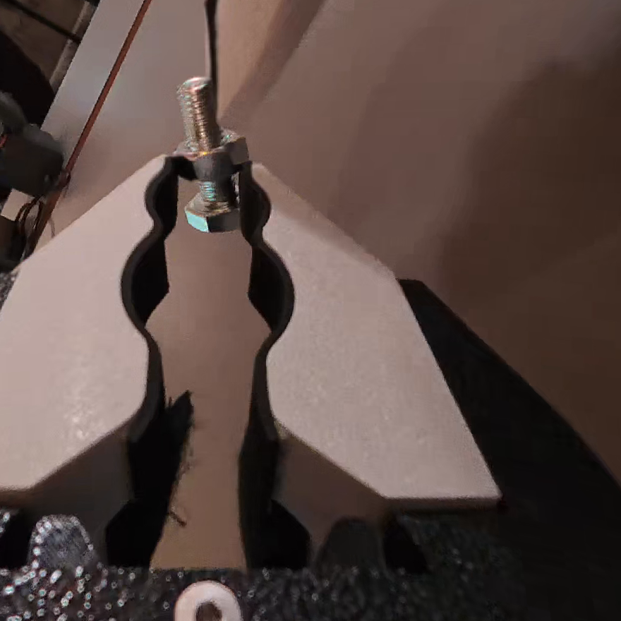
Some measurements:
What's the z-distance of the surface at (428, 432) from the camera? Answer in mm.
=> Around 77 millimeters.
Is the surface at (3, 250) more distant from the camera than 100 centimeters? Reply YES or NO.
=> NO
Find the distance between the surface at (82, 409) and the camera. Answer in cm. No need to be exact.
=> I'd say 7 centimeters.
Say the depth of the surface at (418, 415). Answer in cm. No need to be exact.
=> 8 centimeters.
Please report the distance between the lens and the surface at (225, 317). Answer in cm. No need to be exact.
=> Maybe 23 centimeters.
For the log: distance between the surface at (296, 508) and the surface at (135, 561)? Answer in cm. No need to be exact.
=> Approximately 16 centimeters.
